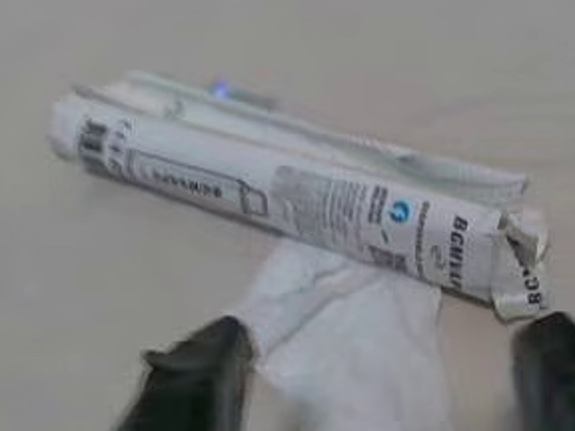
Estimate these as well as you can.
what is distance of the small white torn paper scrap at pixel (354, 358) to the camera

6.9in

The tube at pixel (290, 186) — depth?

7.7in

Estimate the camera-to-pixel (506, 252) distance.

6.7in

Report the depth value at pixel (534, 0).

8.7in

